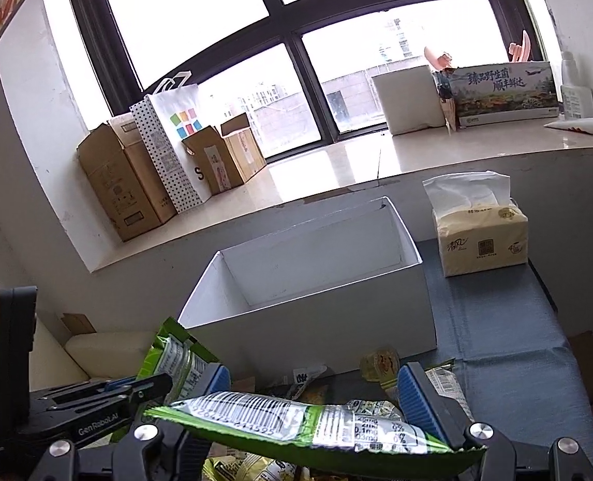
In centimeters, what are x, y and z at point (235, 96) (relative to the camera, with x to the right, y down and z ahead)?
(-22.8, -54.0, 108.5)

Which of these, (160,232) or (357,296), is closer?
(357,296)

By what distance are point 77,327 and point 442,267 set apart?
4.508 ft

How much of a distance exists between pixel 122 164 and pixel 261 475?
3.105 feet

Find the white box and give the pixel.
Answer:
(311, 285)

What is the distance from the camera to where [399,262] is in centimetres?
49.8

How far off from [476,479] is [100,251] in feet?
3.727

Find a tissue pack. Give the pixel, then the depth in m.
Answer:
(480, 236), 0.379 m

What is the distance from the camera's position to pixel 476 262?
0.398 metres

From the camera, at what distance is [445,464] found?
5.3 cm

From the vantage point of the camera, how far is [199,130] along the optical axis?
87.5 centimetres

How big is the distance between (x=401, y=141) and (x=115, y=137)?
2.652 feet

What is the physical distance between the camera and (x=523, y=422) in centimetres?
19.6

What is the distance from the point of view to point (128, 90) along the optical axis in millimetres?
1129

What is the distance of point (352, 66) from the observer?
941 millimetres

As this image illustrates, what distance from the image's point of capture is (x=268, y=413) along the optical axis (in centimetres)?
7.5

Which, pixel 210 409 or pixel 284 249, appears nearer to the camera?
pixel 210 409

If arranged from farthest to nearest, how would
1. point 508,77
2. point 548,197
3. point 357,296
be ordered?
point 508,77, point 548,197, point 357,296

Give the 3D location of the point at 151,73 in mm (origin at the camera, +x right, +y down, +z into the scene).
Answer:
(-607, -726, 1109)
